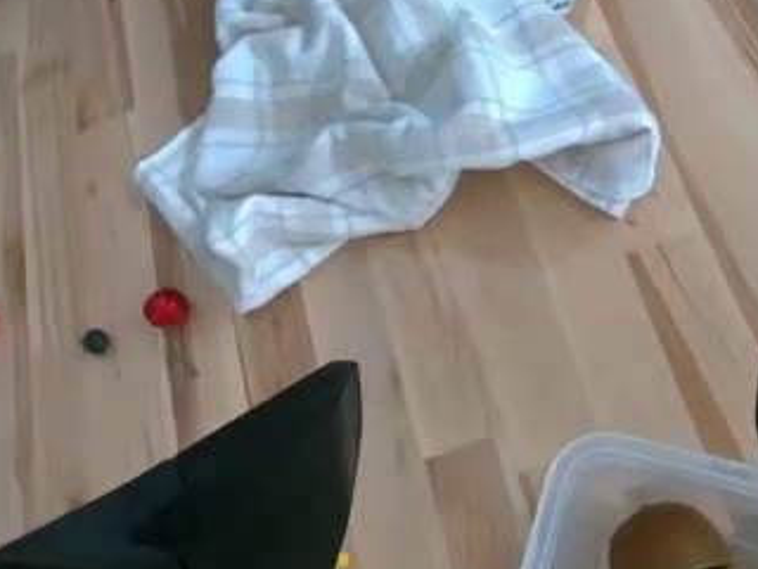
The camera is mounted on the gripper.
> Does a leftward nudge carry the brown egg-shaped kiwi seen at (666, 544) away from the centre or toward the centre of the image?
toward the centre
> If the hand sits mid-frame, which side of it, left or right, has more room to spare because of the brown egg-shaped kiwi?
left
